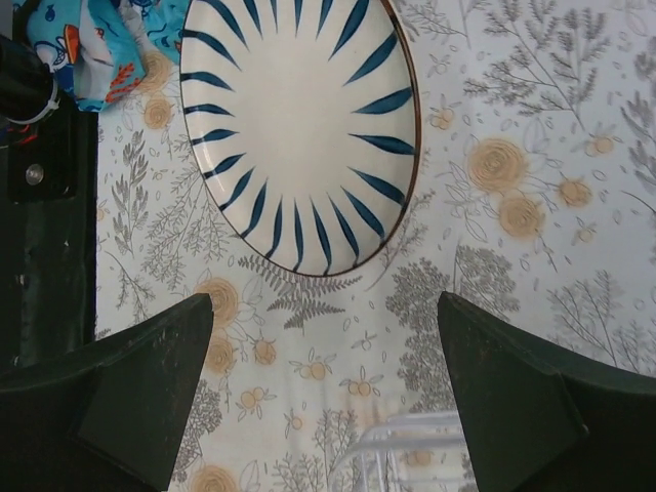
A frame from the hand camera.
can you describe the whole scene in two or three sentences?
an oval cream plate with blue streaks around its edge sits on a light tablecloth printed with flowers and leafy sprigs. a bright blue patterned cloth is bunched up in the top left, and part of a white wire-like rack shows at the bottom. two dark gripper fingers reach in from the lower corners.
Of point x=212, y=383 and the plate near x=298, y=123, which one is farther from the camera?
point x=212, y=383
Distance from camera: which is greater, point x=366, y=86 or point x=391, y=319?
point x=391, y=319
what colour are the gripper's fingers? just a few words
black or dark grey
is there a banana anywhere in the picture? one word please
no
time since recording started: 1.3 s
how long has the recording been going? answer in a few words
1.3 seconds
